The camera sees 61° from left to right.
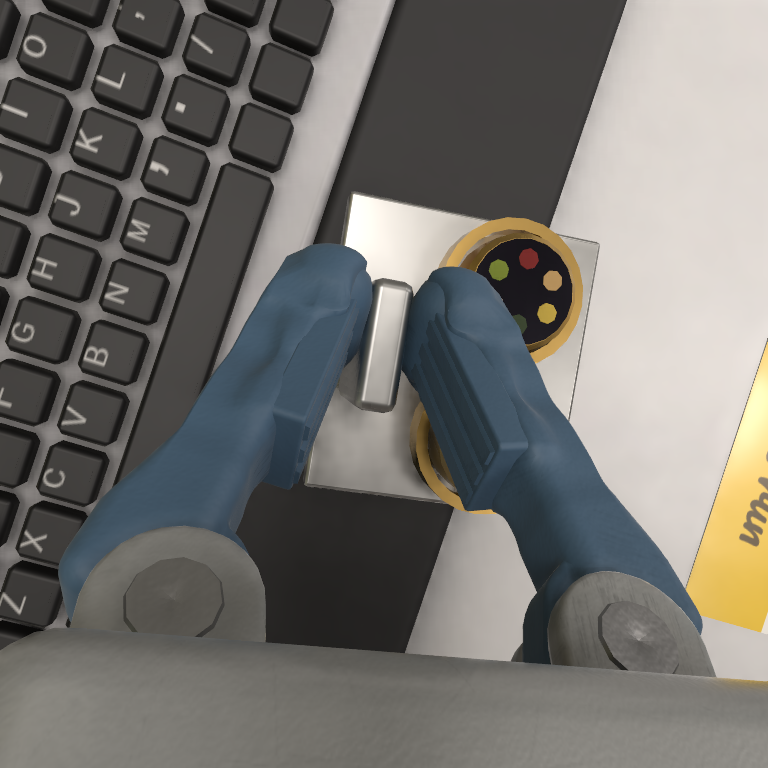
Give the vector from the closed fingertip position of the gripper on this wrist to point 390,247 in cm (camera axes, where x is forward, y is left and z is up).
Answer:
(2.1, -0.1, 1.5)

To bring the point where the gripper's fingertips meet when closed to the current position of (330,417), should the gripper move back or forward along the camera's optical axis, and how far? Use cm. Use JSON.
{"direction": "forward", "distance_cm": 2.1}

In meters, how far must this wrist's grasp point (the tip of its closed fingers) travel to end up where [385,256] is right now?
0.025

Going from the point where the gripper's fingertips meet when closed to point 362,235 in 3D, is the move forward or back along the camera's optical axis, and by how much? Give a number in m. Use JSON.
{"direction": "forward", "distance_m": 0.020}

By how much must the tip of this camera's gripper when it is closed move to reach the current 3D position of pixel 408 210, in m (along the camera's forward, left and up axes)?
(0.021, -0.005, 0.023)

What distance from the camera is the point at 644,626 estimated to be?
7.3 cm

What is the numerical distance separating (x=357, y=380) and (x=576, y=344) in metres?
0.062

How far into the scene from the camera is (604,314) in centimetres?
23.8

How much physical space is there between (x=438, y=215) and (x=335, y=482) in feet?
0.209

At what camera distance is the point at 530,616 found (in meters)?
0.083

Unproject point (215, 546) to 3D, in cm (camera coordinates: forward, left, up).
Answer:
(6.8, 1.8, -1.7)

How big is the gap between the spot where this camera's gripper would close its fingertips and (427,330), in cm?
1.4

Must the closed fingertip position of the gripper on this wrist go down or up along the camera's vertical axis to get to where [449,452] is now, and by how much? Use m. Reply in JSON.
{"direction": "down", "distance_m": 0.026}

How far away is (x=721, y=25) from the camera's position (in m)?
0.239

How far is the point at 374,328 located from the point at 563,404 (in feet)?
0.196

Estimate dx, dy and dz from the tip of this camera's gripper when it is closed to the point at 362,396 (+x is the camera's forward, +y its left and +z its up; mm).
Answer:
(-7, 4, -17)

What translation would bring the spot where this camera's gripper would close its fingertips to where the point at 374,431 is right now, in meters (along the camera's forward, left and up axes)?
(0.023, 0.002, -0.026)

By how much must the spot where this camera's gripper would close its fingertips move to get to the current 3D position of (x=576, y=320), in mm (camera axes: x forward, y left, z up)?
(22, -43, -1)

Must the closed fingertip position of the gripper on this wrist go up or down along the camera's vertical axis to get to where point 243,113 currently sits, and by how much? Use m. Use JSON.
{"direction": "up", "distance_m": 0.066}

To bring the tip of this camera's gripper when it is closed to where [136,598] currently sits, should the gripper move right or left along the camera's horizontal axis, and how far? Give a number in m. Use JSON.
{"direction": "left", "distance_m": 0.024}
